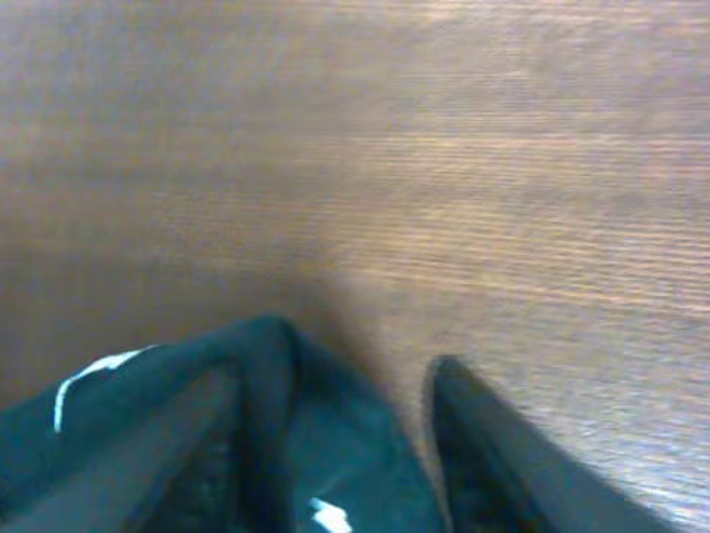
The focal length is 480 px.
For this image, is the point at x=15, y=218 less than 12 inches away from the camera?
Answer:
yes
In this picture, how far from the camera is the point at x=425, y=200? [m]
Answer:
0.19 metres.
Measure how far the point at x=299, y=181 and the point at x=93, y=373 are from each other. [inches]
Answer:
It's about 5 inches.
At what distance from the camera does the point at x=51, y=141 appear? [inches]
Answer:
I'd estimate 9 inches.
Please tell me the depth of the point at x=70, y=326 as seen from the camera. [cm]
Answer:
That's 21 centimetres.
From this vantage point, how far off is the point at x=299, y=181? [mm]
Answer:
Roughly 200 millimetres from the viewpoint.
